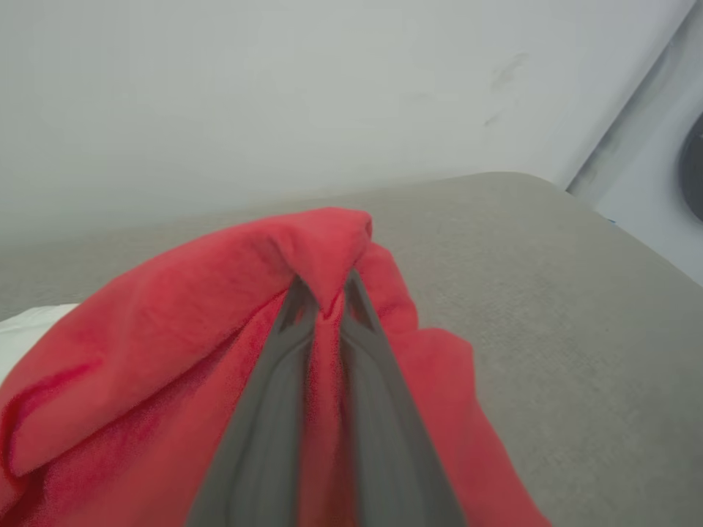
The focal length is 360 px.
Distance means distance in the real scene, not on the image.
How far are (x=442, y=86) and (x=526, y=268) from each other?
0.33 m

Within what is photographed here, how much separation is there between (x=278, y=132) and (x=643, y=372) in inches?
19.20

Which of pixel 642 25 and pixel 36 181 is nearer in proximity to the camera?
pixel 36 181

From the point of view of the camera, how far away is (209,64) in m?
0.39

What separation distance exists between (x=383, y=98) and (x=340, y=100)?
0.07 metres

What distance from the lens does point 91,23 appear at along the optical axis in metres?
0.32

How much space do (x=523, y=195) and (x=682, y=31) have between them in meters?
0.66

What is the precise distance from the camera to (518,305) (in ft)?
1.14

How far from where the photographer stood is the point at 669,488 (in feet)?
0.84

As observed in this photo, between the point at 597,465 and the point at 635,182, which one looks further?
the point at 635,182

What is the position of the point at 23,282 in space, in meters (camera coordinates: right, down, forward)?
(-0.255, 0.015, 0.262)

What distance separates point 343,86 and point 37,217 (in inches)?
16.62

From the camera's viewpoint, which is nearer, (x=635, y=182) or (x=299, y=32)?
(x=299, y=32)

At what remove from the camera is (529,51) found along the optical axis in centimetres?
59.5

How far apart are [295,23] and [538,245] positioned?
39.2 cm

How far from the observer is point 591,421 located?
274 millimetres

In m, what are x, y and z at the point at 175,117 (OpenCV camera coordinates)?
(-0.210, -0.174, 0.412)

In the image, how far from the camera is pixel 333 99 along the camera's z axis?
0.49 meters

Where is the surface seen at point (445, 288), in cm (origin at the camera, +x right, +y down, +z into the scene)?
(8.8, 2.4, 34.3)

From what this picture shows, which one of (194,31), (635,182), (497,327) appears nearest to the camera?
(497,327)

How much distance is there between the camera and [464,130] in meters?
0.65

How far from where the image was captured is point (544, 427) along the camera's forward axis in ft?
0.85

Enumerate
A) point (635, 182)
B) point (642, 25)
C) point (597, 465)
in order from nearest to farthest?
point (597, 465), point (642, 25), point (635, 182)
